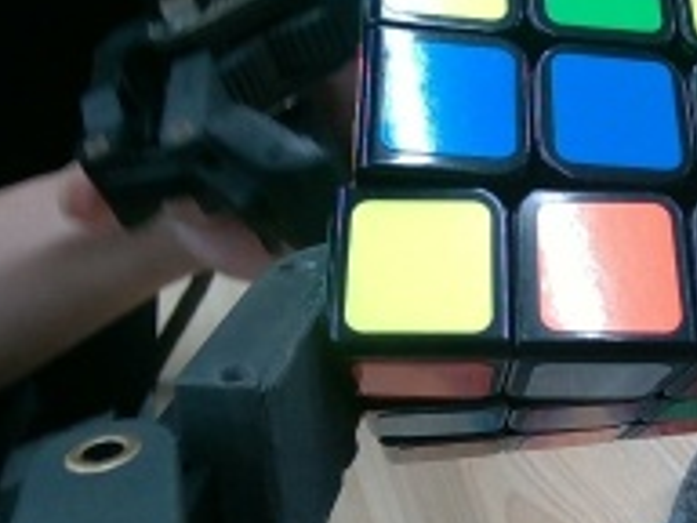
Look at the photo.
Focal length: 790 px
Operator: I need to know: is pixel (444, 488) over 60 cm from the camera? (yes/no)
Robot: No
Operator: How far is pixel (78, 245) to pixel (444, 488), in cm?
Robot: ~17.3 cm
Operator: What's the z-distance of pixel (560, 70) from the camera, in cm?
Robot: ~8.0 cm
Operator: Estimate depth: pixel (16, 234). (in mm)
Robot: ~346 mm
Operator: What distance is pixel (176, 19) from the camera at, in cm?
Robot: ~22.2 cm
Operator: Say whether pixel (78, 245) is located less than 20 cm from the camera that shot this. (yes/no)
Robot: No
